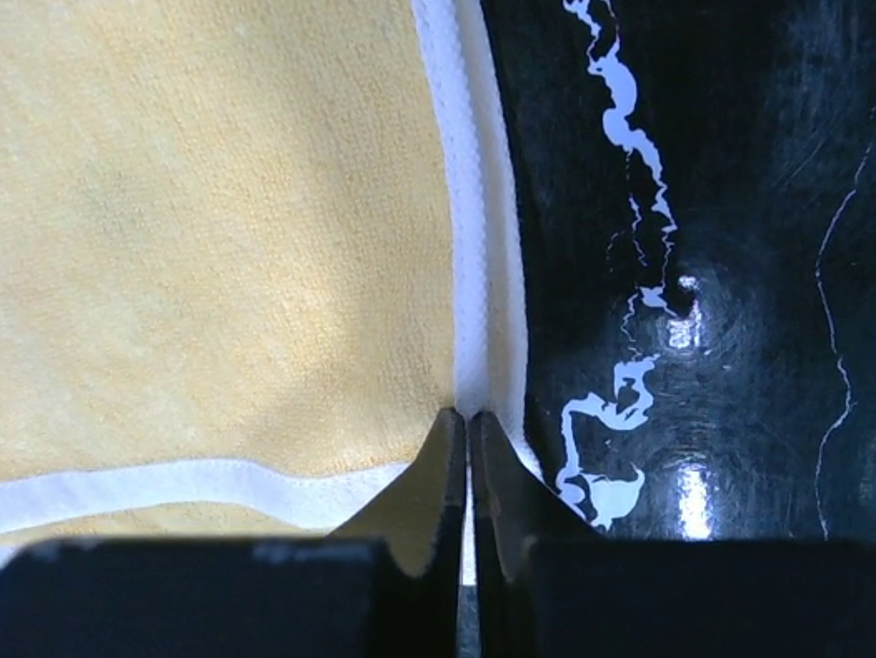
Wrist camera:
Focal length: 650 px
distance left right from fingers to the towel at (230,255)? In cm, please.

5.6 centimetres left

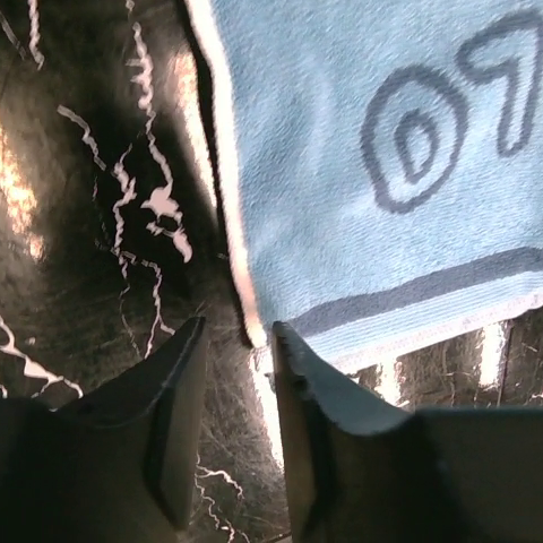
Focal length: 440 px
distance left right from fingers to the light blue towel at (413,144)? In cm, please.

5.6 centimetres right

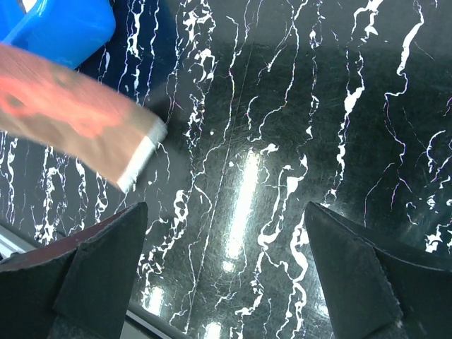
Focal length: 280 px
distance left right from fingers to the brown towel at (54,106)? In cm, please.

18.9 centimetres left

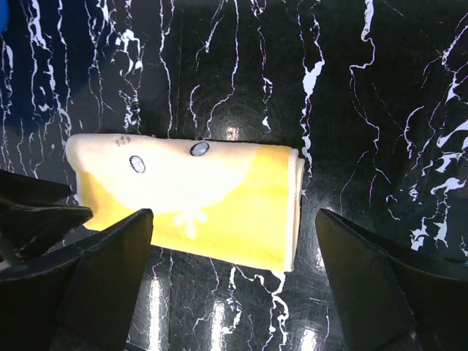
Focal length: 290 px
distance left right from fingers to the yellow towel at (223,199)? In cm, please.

1.0 centimetres left

